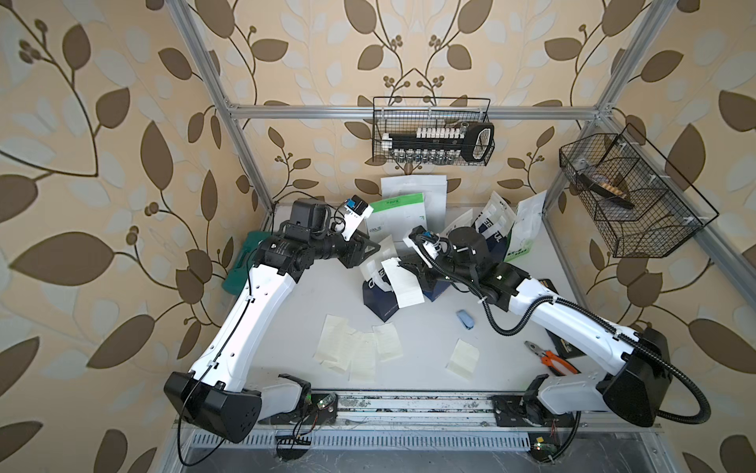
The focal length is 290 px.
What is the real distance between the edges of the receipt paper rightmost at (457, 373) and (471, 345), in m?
0.090
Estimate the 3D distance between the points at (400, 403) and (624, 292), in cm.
71.9
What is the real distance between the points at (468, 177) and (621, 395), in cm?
87.3
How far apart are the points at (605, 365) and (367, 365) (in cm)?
58.1
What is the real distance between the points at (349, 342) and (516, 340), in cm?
49.9
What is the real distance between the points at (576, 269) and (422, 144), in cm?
73.8
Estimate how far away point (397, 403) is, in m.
0.767
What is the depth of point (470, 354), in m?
0.848
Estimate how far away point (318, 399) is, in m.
0.758
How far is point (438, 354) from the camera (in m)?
0.846
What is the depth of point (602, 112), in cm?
90.8
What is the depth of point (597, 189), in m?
0.751
